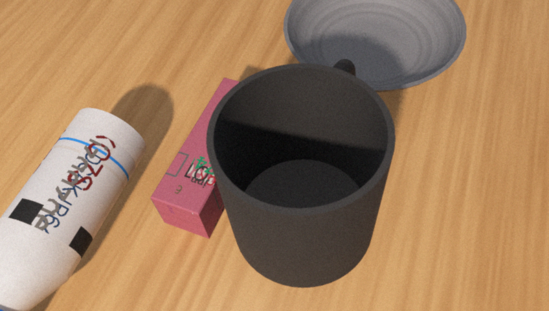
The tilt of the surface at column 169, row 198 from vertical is 89 deg.
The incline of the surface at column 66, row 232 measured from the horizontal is 58 deg.
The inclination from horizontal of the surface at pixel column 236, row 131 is 90 deg.
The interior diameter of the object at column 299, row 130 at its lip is 7.9 centimeters.
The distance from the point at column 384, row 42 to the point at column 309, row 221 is 21.7 centimeters.
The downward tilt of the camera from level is 56 deg.
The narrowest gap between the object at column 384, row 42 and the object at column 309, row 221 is 1.8 centimeters.
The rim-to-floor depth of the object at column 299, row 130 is 8.3 centimeters.
